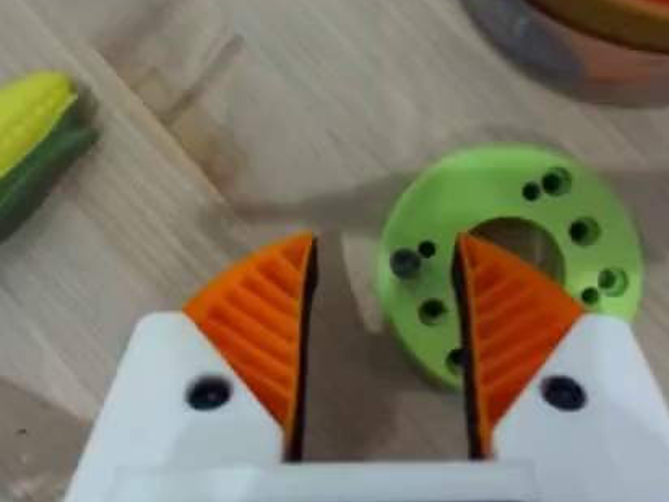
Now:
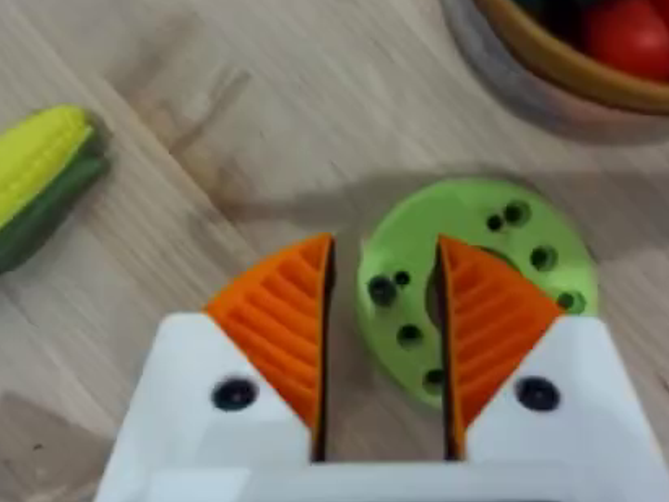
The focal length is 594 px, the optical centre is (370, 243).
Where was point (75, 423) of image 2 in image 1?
[61, 407]
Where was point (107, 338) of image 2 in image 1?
[94, 318]
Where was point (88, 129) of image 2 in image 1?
[72, 96]
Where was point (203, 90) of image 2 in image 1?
[194, 54]
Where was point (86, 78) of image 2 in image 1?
[72, 44]
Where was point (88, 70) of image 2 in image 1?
[74, 36]
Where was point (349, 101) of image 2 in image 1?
[348, 64]
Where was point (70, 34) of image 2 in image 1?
out of view
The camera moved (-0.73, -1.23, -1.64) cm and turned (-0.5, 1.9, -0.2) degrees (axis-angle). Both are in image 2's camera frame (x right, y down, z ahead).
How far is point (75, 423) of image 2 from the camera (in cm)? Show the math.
In image 1: (61, 407)
Lens distortion: small
Without the rotation = (61, 407) rotated by (0.5, -1.9, 0.2) degrees = (36, 403)
Parallax in x = 36 - 75 = -39 px
Pixels from centre = 36 - 370 = -334 px
Depth = (focal length * move right - pixels from centre * move ahead) / parallax = (594 * (-0.73) - (-334) * (-1.64)) / (-39) = (-433.62 - 547.76) / (-39) = -981.38 / (-39) = 25.2 cm
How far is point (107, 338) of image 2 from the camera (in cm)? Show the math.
In image 1: (94, 318)
Lens distortion: small
Without the rotation = (94, 318) rotated by (0.5, -1.9, 0.2) degrees = (70, 313)
Parallax in x = 70 - 107 = -37 px
Pixels from centre = 70 - 370 = -300 px
Depth = (focal length * move right - pixels from centre * move ahead) / parallax = (594 * (-0.73) - (-300) * (-1.64)) / (-37) = (-433.62 - 492) / (-37) = -925.62 / (-37) = 25.0 cm
